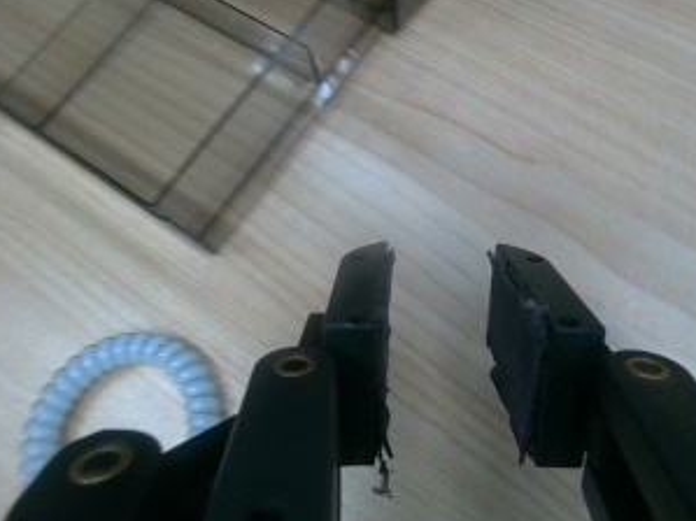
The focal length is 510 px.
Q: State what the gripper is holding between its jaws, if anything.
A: Nothing, the jaws are empty
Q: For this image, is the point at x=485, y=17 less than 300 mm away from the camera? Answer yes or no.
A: Yes
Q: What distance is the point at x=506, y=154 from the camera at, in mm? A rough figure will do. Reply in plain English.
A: In this image, the depth of the point at x=506, y=154 is roughly 157 mm.
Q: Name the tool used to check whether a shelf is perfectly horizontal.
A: A spirit level
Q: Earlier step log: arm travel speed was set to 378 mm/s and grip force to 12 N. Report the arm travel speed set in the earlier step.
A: 378 mm/s
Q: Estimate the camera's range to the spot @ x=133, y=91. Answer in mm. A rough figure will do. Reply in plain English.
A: The scene depth at the spot @ x=133, y=91 is 178 mm.
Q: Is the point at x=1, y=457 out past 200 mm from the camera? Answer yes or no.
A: No
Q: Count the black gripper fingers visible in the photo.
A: Two
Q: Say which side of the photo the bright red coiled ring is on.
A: The coiled ring is light blue, not red, and it is on the left side.
